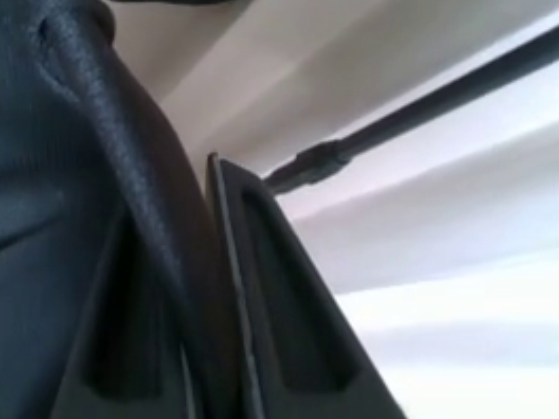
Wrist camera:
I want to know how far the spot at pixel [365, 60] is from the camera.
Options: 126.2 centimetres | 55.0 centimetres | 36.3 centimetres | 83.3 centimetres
83.3 centimetres

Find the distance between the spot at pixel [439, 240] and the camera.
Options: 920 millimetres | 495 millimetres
920 millimetres

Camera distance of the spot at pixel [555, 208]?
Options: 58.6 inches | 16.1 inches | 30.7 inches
30.7 inches

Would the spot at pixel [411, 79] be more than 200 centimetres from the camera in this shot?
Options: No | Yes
No

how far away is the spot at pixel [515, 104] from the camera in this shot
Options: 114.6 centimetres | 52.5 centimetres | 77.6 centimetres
77.6 centimetres

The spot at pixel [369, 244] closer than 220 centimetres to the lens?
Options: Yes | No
Yes

